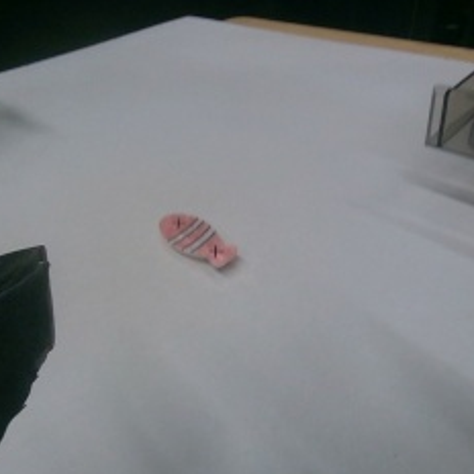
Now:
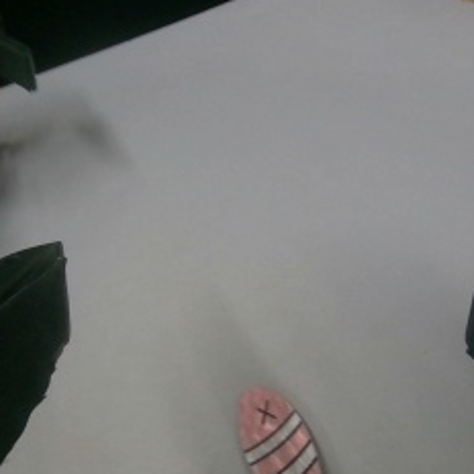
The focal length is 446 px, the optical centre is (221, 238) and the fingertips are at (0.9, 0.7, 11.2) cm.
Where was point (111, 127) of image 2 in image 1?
[26, 113]
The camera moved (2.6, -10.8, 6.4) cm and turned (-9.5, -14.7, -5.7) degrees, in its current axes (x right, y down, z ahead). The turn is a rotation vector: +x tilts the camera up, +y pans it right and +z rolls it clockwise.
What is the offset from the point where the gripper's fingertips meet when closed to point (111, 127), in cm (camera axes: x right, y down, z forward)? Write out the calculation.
Match in image 1: (26, 113)
Lens distortion: small
Without the rotation = (26, 113) rotated by (9.5, 14.7, 5.7) degrees = (160, 27)
Disparity in y = 27 - 127 = -100 px
Pixels from centre = 27 - 238 = -211 px
Depth = (focal length * move down - pixels from centre * move ahead) / disparity = (446 * (-10.8) - (-211) * 6.4) / (-100) = (-4816.8 - (-1350.4)) / (-100) = -3466.4 / (-100) = 34.7 cm
Right of the camera = (x - centre x) * depth / focal length = (111 - 221) * 34.7 / 446 = -8.6 cm
Down from the camera = (y - centre y) * depth / focal length = (127 - 238) * 34.7 / 446 = -8.6 cm
From the fingertips = (right, down, depth) - fingertips = (-8.6, -8.6, 34.7) - (0.9, 0.7, 11.2) = (-9.5, -9.3, 23.5) cm
If I closed now, would that point be between the fingertips? no
